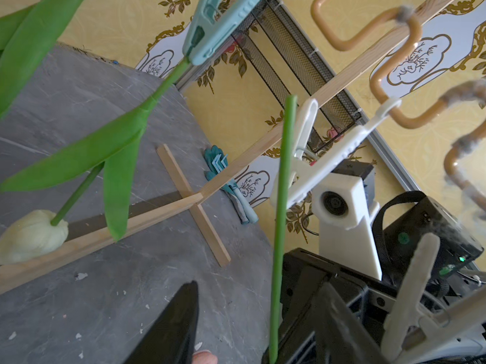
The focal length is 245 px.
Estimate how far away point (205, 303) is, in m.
0.412
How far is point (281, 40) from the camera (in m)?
0.721
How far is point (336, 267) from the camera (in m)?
0.185
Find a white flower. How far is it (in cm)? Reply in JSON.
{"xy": [28, 238], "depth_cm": 17.9}
